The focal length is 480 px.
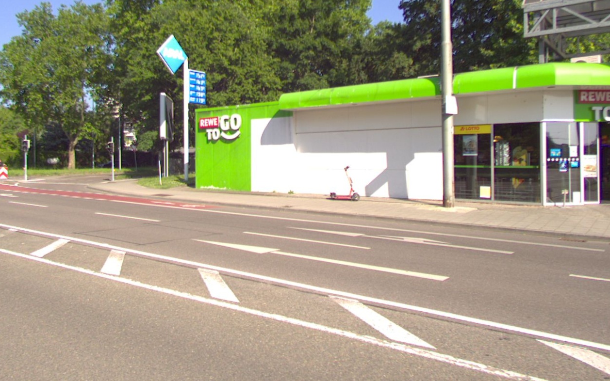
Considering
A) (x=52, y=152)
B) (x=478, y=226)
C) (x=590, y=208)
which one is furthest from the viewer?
(x=52, y=152)

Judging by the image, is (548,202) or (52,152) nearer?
(548,202)

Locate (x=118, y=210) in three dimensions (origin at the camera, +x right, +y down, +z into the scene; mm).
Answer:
(-5917, 625, 14952)

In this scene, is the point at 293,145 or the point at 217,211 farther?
the point at 293,145

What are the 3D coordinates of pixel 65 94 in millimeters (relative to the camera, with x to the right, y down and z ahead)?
(-25126, -9747, 48067)

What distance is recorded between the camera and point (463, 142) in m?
16.0

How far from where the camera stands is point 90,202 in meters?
18.1

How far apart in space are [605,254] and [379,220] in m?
5.82

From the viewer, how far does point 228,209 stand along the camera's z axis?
53.7 ft

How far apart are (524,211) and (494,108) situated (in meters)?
3.19

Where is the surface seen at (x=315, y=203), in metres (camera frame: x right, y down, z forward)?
(0.33, 0.43, 16.99)

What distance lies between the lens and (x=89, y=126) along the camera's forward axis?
173 feet

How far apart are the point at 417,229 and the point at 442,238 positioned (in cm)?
162

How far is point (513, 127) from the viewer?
15.1m

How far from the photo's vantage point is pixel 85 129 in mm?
52708

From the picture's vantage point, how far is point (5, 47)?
49.2 metres

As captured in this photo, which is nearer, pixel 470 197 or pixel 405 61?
pixel 470 197

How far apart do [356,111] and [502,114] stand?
4.95 meters

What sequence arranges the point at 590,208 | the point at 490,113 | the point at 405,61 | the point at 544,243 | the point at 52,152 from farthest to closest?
the point at 52,152, the point at 405,61, the point at 490,113, the point at 590,208, the point at 544,243

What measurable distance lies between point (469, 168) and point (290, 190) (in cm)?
681

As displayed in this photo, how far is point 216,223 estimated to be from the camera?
461 inches

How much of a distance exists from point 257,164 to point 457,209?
29.2 feet

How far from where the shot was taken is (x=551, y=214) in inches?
537
